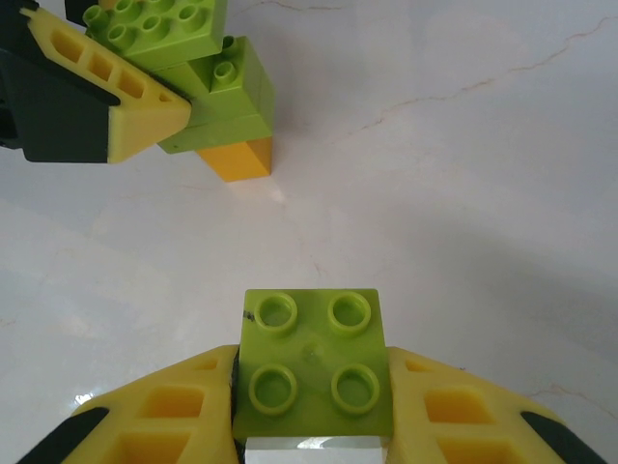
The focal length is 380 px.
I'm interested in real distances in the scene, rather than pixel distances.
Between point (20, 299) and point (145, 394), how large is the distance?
0.256m

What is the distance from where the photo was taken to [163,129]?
0.540 feet

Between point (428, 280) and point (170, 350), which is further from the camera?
point (170, 350)

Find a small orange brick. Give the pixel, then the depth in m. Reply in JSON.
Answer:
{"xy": [241, 159], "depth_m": 0.220}

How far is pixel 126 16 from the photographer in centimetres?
15.6

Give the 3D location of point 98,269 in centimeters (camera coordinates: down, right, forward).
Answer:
(2.4, -13.8, 24.9)

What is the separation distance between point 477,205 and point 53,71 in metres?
0.190

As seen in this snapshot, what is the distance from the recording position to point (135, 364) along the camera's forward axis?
216 millimetres

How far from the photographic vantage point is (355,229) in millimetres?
209

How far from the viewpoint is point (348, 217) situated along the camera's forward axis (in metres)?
0.213

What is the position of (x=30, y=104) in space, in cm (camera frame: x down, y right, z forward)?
(-4.6, -9.9, 13.5)

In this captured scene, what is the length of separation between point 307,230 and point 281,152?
58mm

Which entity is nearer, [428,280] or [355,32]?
[428,280]

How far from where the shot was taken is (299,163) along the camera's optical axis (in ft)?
0.769

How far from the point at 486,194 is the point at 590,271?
57 millimetres

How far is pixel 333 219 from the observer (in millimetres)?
214

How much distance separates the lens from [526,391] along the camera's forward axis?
0.160 metres

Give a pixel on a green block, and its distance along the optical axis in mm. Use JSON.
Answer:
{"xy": [217, 97], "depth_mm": 170}

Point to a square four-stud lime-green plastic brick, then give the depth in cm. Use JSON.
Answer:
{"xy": [314, 362], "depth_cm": 7.8}

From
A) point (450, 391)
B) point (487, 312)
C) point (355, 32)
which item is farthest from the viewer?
point (355, 32)
